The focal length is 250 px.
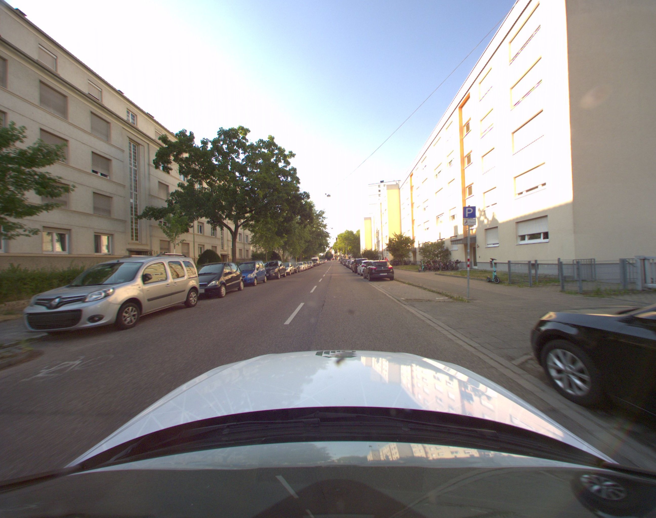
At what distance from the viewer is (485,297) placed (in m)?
8.50

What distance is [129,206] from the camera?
2205 centimetres

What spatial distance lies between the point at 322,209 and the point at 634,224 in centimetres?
6428

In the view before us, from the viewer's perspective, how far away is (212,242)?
36.1 meters

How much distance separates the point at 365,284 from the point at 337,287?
2.17m

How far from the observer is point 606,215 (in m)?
11.2

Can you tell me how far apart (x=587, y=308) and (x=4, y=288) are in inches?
581

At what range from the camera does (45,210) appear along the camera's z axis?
834 centimetres

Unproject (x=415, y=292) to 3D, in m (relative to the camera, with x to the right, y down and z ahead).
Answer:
(3.74, 1.53, 11.06)

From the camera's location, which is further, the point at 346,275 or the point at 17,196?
the point at 346,275

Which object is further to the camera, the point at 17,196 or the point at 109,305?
the point at 17,196

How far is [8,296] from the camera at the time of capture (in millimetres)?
8259

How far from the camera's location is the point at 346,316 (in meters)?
6.61

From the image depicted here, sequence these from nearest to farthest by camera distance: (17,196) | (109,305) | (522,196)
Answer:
(109,305)
(17,196)
(522,196)

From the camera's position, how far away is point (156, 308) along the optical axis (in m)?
6.80

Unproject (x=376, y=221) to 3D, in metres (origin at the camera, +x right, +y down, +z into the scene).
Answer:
(12.28, -9.69, 67.77)

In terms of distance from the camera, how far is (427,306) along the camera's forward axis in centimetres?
779

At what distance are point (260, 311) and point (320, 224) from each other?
2480 inches

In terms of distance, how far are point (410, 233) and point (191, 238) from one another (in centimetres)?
3280

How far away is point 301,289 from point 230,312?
19.5 ft

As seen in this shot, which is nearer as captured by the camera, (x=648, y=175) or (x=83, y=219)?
(x=648, y=175)

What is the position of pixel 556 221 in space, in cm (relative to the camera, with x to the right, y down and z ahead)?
(1115, -180, 1224)

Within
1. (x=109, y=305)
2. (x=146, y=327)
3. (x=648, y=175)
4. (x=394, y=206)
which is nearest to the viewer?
(x=109, y=305)
